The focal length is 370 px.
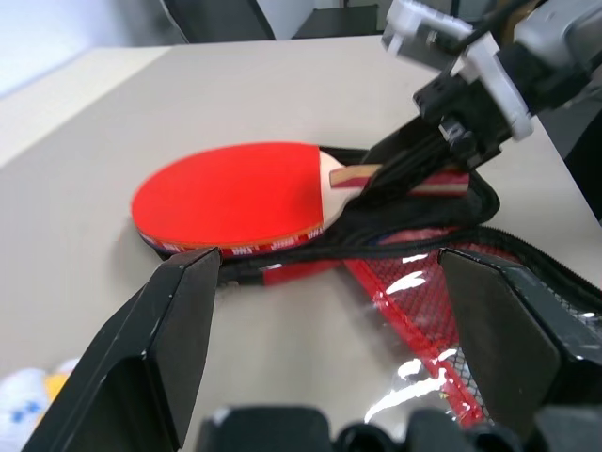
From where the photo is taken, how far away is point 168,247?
256mm

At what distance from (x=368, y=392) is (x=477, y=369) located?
118 mm

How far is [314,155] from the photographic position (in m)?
0.319

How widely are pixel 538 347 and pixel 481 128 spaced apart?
0.582 ft

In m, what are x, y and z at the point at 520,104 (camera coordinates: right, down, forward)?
(0.117, -0.065, 0.200)

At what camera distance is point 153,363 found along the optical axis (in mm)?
59

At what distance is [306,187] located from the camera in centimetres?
28.3

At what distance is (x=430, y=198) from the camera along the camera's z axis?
0.900ft

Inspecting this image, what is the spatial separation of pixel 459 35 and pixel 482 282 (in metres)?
0.190

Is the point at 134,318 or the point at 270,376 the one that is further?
the point at 270,376

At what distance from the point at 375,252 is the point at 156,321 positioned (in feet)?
0.616

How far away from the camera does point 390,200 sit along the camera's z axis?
0.267 metres

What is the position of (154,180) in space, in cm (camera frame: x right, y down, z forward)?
(-12.9, -3.9, 32.1)

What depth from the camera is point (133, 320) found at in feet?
0.211

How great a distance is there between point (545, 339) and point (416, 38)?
8.06 inches

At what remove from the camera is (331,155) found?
347 millimetres

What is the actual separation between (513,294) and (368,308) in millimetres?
158

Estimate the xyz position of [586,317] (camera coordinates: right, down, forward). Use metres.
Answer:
(0.152, 0.050, 0.200)

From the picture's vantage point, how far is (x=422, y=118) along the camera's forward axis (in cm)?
23.7

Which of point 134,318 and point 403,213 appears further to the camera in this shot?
point 403,213

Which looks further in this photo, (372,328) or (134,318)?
(372,328)
